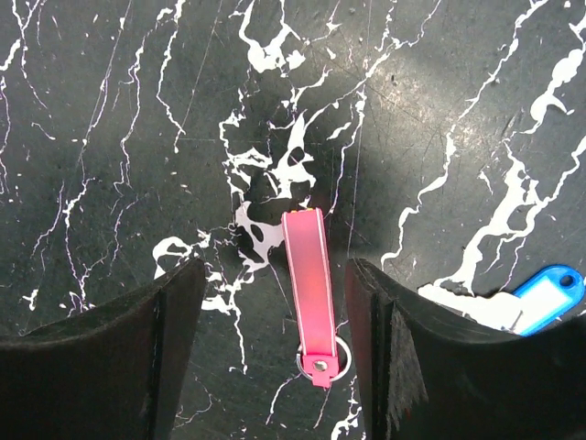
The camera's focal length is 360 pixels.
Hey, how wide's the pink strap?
About 18 mm across.
